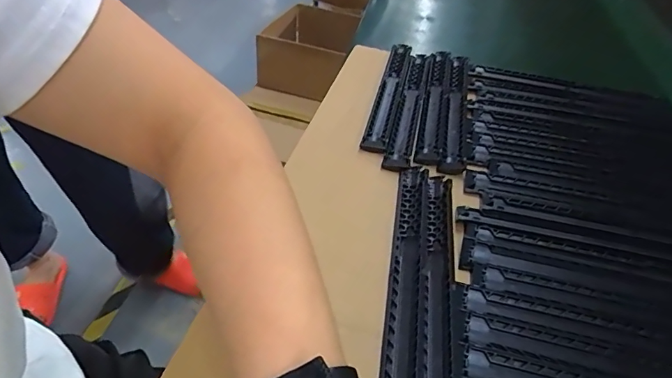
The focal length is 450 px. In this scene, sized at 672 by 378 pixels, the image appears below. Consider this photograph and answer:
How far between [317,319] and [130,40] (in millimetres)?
156

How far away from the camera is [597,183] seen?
1.305 ft

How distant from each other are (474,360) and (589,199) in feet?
0.663

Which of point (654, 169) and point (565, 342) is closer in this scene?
point (565, 342)

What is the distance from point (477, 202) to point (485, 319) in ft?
0.394

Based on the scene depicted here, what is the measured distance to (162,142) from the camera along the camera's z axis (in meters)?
0.209

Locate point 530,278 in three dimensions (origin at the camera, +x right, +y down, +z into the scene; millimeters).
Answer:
(137, 63, 314)

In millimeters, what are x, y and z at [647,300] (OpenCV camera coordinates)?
(213, 77, 306)

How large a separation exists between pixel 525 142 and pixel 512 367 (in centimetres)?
24.6

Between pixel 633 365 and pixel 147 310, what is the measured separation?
107.5cm

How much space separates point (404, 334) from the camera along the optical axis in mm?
281

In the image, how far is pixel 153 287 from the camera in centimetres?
112.7

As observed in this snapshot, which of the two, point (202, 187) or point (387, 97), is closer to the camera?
point (202, 187)

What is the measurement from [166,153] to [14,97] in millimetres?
62

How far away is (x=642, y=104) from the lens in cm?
51.8

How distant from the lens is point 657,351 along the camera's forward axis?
0.277 metres

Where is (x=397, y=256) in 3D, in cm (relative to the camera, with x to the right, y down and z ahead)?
(4.5, 4.9, 32.4)

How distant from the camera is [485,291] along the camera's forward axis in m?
0.305

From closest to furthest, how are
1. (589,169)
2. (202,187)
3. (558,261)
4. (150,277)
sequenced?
(202,187)
(558,261)
(589,169)
(150,277)

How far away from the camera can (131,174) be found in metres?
0.770

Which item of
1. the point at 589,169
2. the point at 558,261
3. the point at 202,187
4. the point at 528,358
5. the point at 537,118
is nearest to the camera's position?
the point at 202,187

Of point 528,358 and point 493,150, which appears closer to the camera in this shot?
point 528,358

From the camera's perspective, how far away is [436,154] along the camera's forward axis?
16.52 inches
